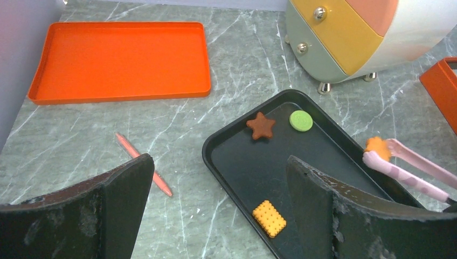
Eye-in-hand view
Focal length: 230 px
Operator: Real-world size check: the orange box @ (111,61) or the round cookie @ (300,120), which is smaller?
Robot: The round cookie
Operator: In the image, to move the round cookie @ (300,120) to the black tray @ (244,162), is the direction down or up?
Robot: Down
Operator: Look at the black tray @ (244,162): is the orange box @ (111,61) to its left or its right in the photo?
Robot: Left
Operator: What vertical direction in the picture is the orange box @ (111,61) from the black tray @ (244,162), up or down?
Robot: Up
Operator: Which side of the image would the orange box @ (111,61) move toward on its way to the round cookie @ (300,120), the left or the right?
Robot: Right
